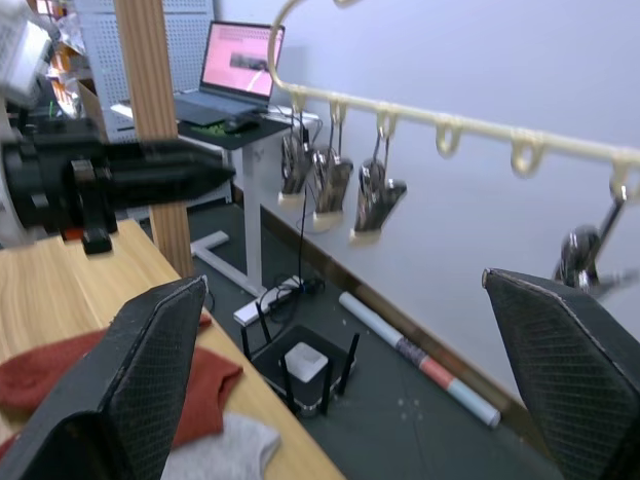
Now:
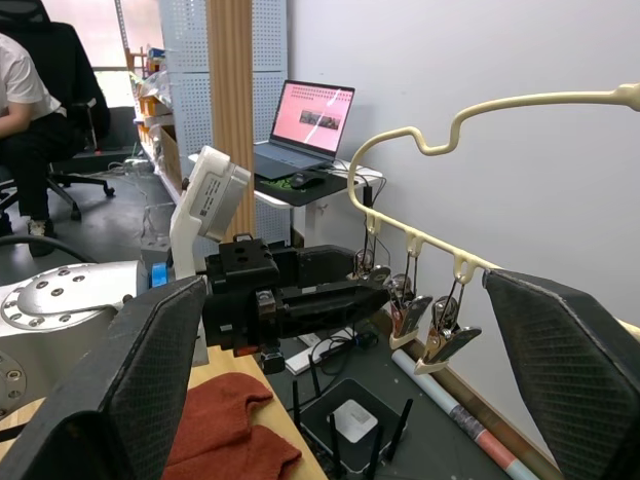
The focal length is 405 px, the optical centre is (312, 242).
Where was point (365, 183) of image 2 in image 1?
[301, 126]
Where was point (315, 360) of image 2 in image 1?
[264, 310]
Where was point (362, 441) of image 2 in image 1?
[313, 380]
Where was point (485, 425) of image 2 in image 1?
[427, 352]
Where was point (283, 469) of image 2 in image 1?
[222, 386]
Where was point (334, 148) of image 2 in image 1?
[267, 92]
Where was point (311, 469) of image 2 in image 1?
[252, 383]
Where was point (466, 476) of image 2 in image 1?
[412, 399]
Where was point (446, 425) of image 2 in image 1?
[392, 357]
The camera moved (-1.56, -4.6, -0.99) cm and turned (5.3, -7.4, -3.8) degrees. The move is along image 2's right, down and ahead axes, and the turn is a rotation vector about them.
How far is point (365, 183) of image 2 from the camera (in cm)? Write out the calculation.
In image 1: (301, 126)
Lens distortion: small
With the camera's turn undone = (301, 126) rotated by (-5.3, 7.4, 3.8) degrees = (360, 166)
Parallax in y = 166 - 183 = -17 px
Pixels from centre = 166 - 242 = -76 px
Depth = (focal length * move down - pixels from centre * move ahead) / parallax = (405 * (-4.6) - (-76) * (-0.99)) / (-17) = (-1863 - 75.24) / (-17) = -1938.24 / (-17) = 114.0 cm
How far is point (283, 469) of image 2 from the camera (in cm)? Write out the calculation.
In image 1: (222, 386)
Lens distortion: small
With the camera's turn undone = (222, 386) rotated by (-5.3, 7.4, 3.8) degrees = (263, 421)
Parallax in y = 421 - 469 = -48 px
Pixels from centre = 421 - 242 = 179 px
Depth = (focal length * move down - pixels from centre * move ahead) / parallax = (405 * (-4.6) - 179 * (-0.99)) / (-48) = (-1863 - (-177.21)) / (-48) = -1685.79 / (-48) = 35.1 cm
